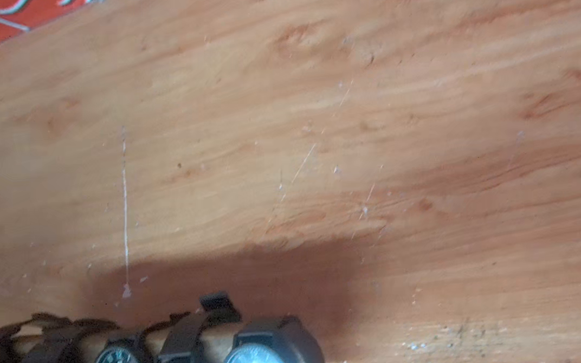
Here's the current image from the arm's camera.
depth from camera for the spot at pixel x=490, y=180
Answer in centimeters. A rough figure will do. 24
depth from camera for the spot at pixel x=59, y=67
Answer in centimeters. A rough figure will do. 52
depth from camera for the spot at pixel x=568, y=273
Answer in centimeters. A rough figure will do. 20
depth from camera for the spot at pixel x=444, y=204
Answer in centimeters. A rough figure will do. 25
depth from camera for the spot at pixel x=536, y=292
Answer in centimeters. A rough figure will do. 21
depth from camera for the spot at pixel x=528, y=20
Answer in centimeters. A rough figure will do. 27
